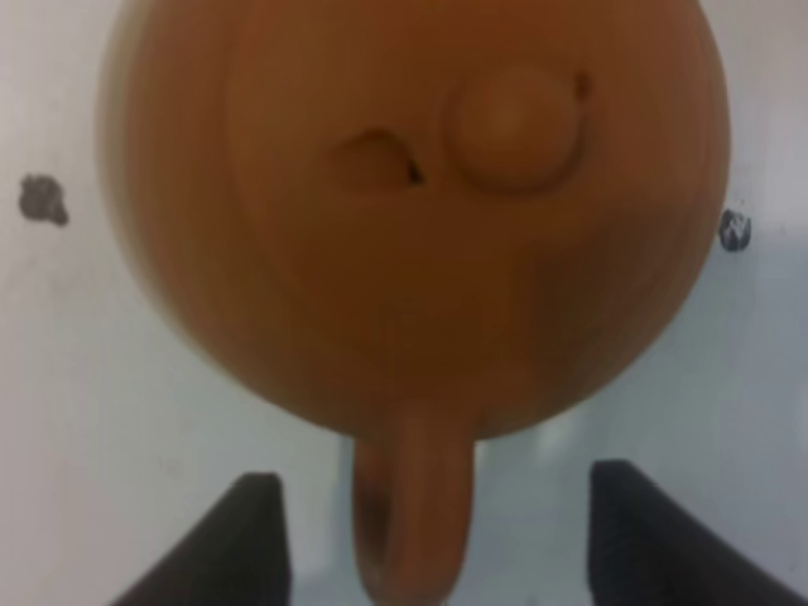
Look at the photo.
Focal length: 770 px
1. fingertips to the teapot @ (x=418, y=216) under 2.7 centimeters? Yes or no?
no
